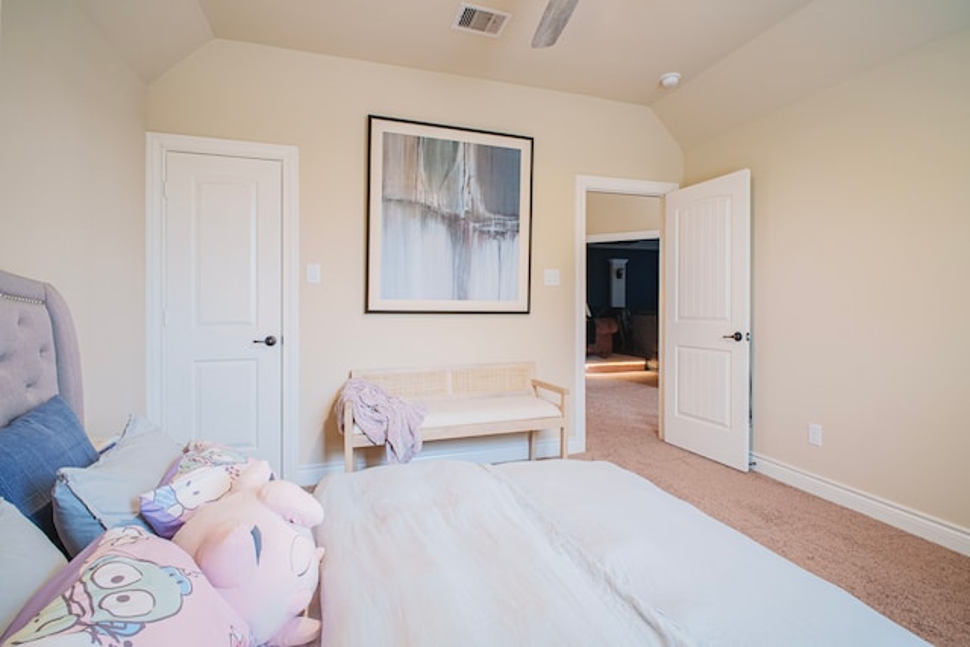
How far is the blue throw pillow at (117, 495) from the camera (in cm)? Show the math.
Edge pixels: (59, 537), (183, 445)
True size ≈ 30.7 cm
Apparent size = √((183 − 59)² + (537 − 445)²) = 154 px
Focal length ≈ 460 px
Distance = focal length × true size / apparent size = 460 × 30.7 / 154 = 91.7 cm
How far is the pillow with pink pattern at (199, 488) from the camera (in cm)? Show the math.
Edge pixels: (232, 448), (154, 533)
True size ≈ 24.5 cm
Apparent size = √((232 − 154)² + (533 − 448)²) = 115 px
Distance = focal length × true size / apparent size = 460 × 24.5 / 115 = 98.0 cm
